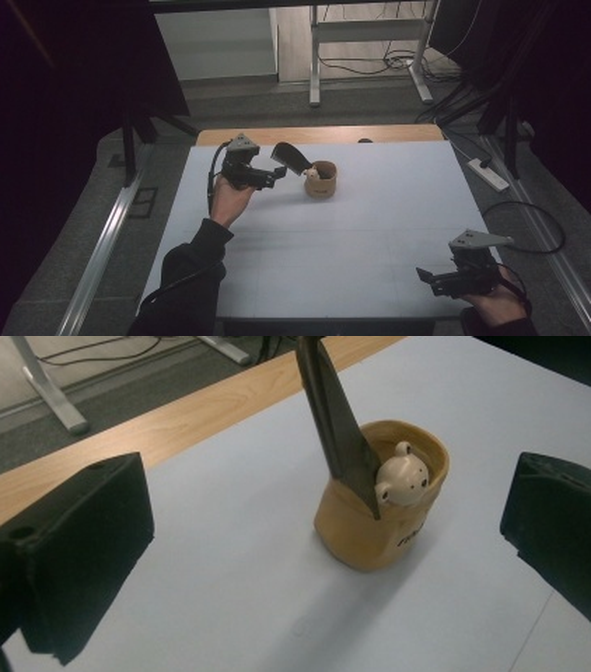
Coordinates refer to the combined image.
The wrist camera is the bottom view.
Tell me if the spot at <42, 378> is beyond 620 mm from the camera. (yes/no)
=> Yes
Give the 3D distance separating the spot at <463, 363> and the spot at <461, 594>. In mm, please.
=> ~343 mm
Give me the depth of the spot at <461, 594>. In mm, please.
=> ~249 mm
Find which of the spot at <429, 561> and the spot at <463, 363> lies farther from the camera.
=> The spot at <463, 363>
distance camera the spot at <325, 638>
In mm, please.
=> ~226 mm
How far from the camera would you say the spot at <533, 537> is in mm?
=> ~74 mm
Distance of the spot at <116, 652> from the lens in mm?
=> ~213 mm
